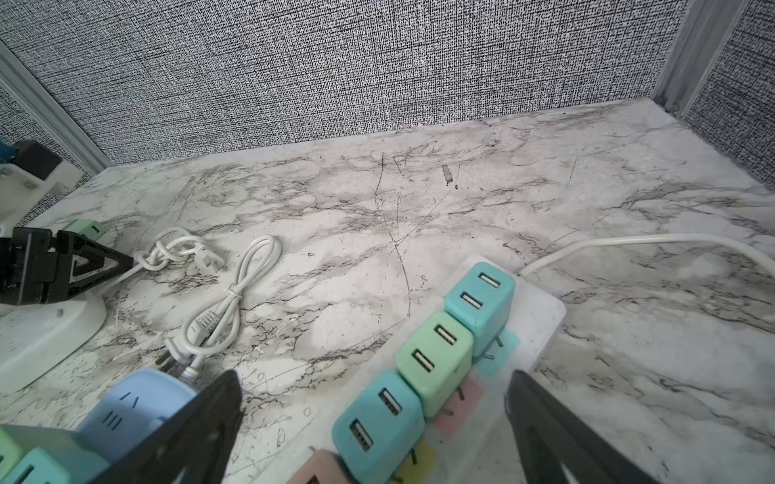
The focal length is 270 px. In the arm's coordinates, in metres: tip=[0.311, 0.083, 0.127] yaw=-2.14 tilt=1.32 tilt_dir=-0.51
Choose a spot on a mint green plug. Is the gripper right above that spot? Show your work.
Mint green plug: pixel (434, 358)
Spot straight below the gripper: (399, 430)
Gap right in the picture: about 0.020 m
Gap up in the picture: about 0.027 m
Picture right, in the arm's axes = (cos(yaw), sin(yaw)) = (cos(-2.14), sin(-2.14)) = (-0.539, -0.842)
Picture up, in the arm's axes = (-sin(yaw), cos(yaw)) = (0.842, -0.539)
Move = gap right * picture right + gap up * picture up = 0.020 * (-0.539, -0.842) + 0.027 * (0.842, -0.539) = (0.012, -0.031) m
New position = tip + move = (0.311, 0.083) + (0.012, -0.031) = (0.323, 0.052) m
Distance to move = sqrt(0.012^2 + (-0.031)^2) = 0.033 m
Lined up (within 0.02 m)? 0.033 >= 0.02, so no
